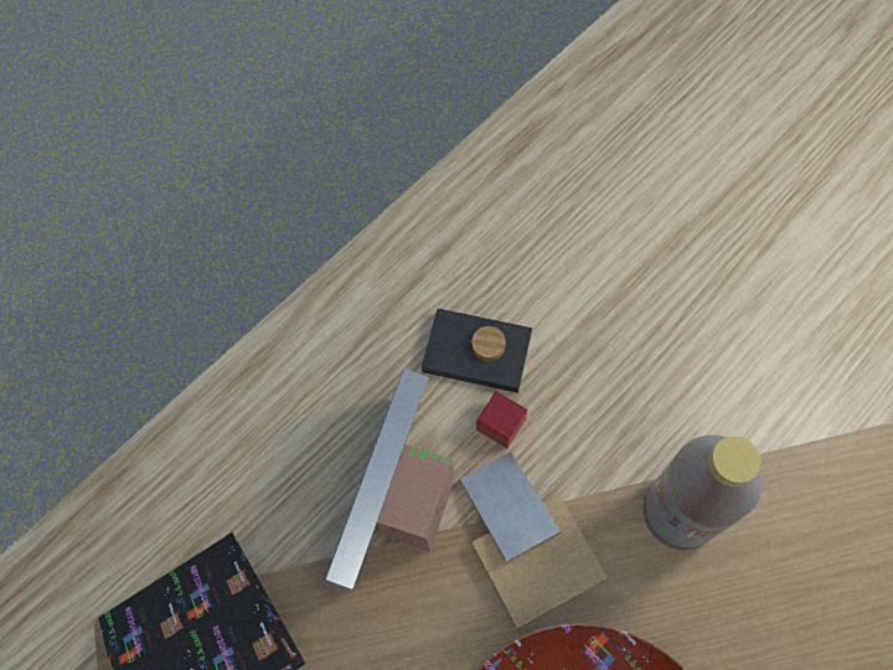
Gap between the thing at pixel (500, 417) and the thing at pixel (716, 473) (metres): 0.116
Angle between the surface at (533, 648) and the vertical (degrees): 54
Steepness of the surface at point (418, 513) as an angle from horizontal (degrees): 0
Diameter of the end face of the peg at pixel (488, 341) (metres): 0.029
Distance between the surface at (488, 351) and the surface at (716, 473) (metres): 0.250
